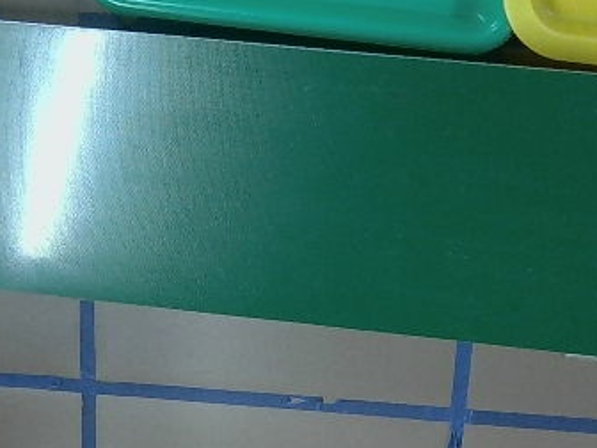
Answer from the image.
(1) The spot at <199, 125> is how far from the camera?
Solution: about 43.9 cm
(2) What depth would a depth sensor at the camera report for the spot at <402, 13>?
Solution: about 47.5 cm
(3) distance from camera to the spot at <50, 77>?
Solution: about 44.2 cm
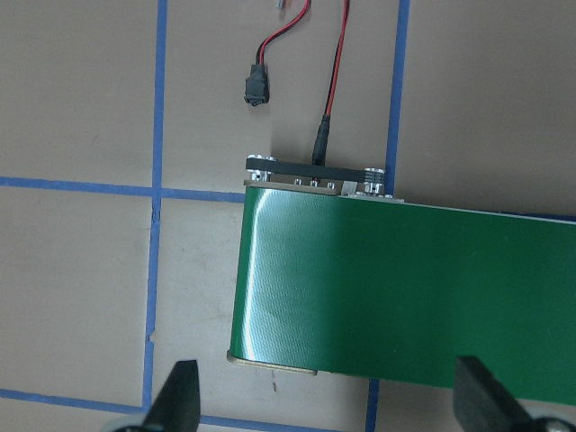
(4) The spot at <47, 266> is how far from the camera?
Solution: about 45.5 cm
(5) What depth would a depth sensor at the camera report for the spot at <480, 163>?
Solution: about 40.5 cm
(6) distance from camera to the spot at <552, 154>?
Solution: about 39.8 cm
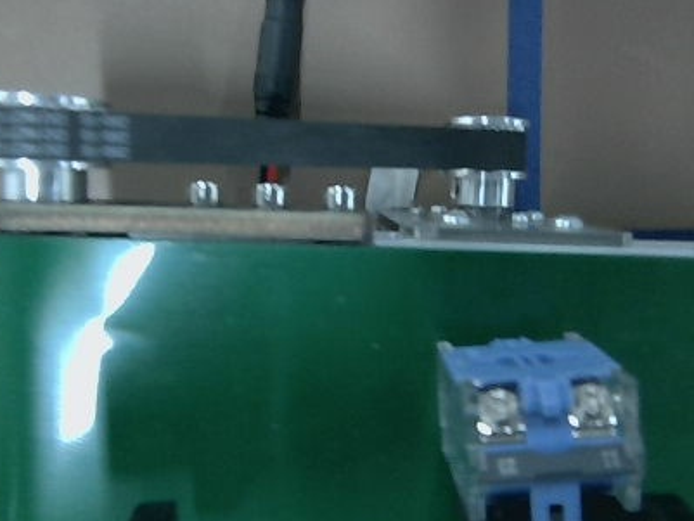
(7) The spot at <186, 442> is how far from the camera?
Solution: about 16.6 cm
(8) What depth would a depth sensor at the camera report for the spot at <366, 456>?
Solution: about 16.9 cm
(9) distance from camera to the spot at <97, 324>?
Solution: about 16.1 cm
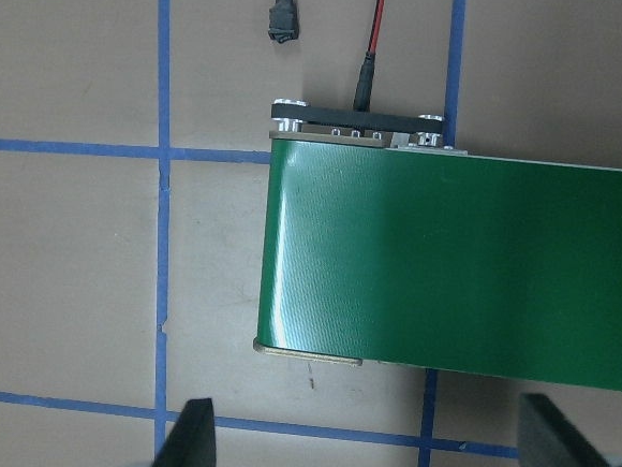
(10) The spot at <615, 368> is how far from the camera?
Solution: about 33.5 cm
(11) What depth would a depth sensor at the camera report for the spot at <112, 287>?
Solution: about 45.4 cm
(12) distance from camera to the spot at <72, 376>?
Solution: about 47.1 cm
